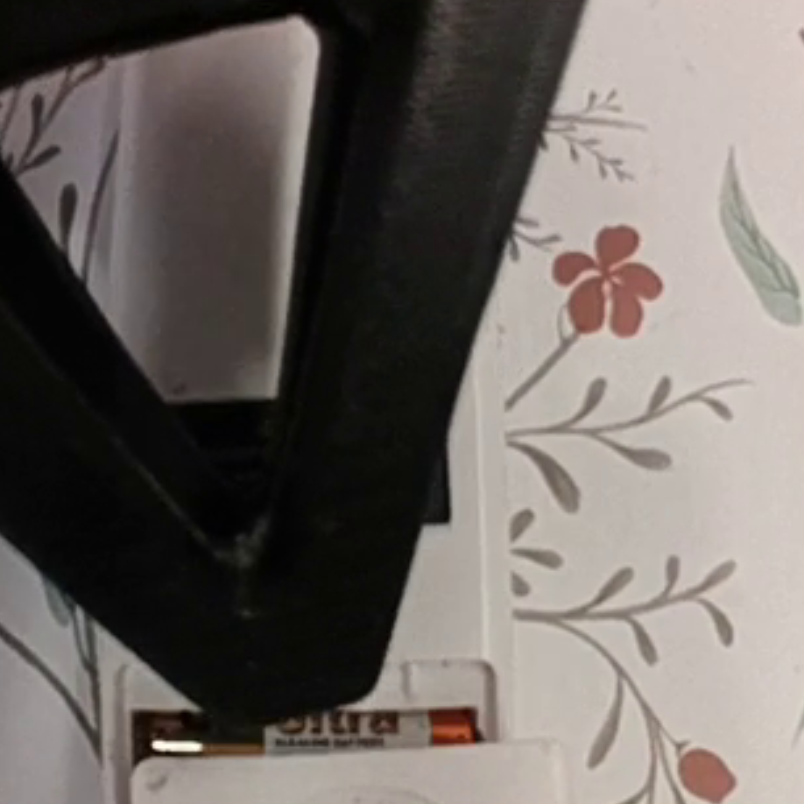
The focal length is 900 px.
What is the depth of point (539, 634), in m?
0.13
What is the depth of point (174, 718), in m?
0.11
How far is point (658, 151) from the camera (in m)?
0.14
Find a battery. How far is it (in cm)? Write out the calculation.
Pixel: (174, 734)
Edges: (134, 737), (479, 731)
Apparent span = sqrt((479 - 134)^2 + (737 - 731)^2) = 345 px
True span: about 4.5 cm
Depth = focal length * true span / apparent span = 900 * 4.5 / 345 = 11.7 cm
